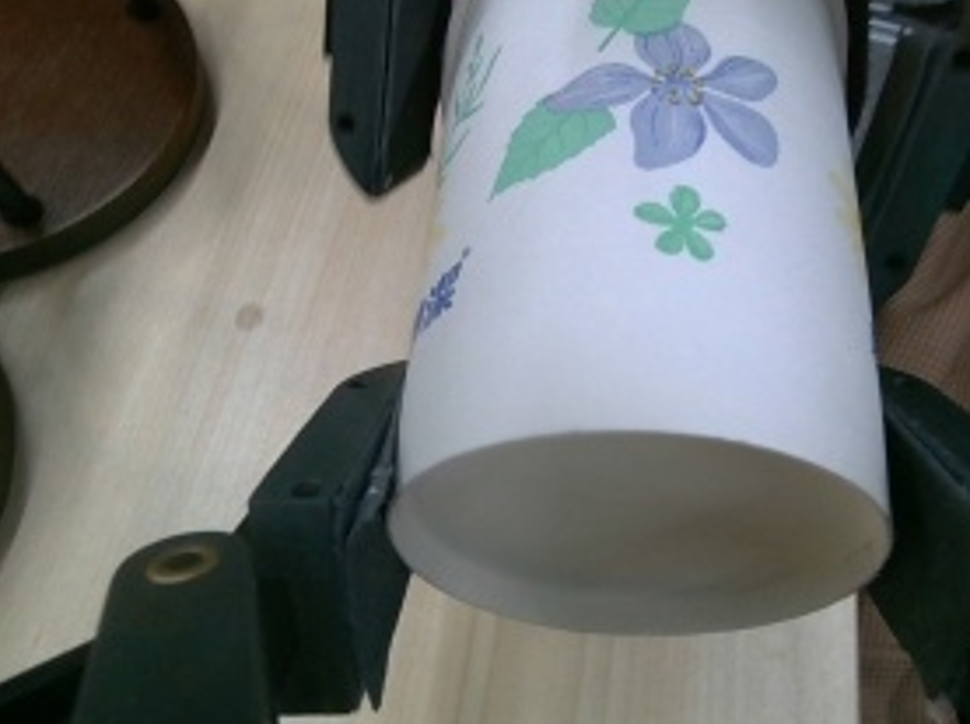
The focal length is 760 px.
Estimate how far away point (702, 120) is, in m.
0.071
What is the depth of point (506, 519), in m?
0.073
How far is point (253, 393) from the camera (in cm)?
16.9
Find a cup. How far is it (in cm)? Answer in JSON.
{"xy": [642, 491], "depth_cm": 6.6}
